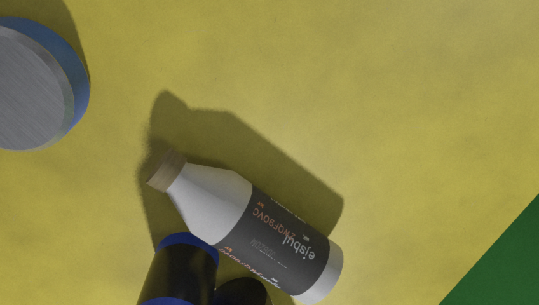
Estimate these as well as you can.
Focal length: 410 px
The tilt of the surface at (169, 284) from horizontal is 90°.
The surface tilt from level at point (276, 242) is 34°.
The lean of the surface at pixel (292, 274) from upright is 83°.
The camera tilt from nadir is 28°.
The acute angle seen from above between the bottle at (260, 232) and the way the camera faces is 50°.
